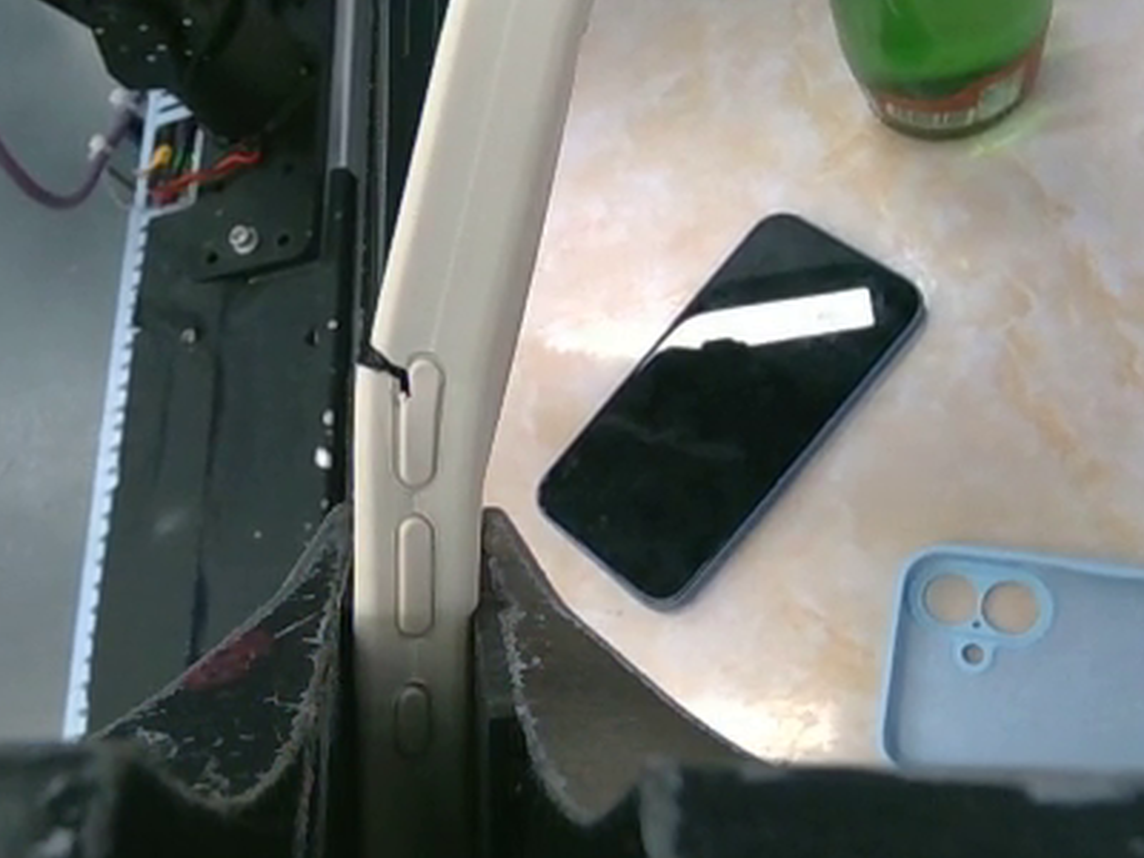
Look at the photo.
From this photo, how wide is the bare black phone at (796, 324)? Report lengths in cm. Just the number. 7.0
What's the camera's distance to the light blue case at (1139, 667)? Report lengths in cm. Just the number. 32.4
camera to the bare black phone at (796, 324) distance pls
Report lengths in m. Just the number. 0.404
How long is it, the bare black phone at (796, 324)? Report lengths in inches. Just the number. 5.7
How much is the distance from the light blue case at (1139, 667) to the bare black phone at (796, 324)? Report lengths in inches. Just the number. 6.0
